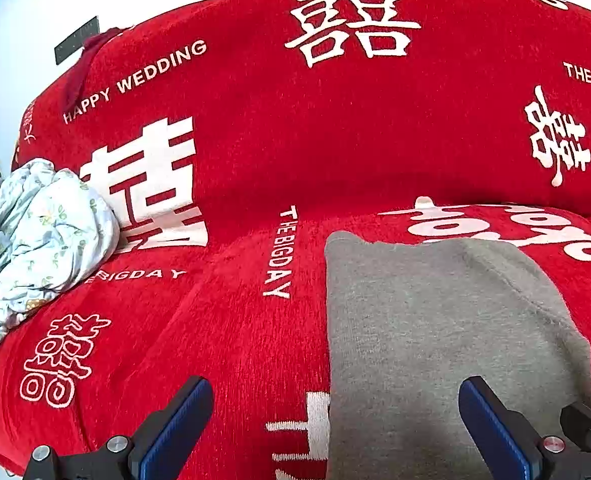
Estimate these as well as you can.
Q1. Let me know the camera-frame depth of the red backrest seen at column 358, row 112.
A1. 50.9cm from the camera.

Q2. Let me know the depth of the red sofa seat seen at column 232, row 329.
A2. 31.9cm from the camera.

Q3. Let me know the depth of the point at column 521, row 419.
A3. 6.2cm from the camera.

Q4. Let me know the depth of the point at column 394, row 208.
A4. 56.2cm from the camera.

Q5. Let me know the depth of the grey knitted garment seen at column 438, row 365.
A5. 17.0cm from the camera.

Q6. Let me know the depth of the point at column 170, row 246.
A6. 62.4cm from the camera.

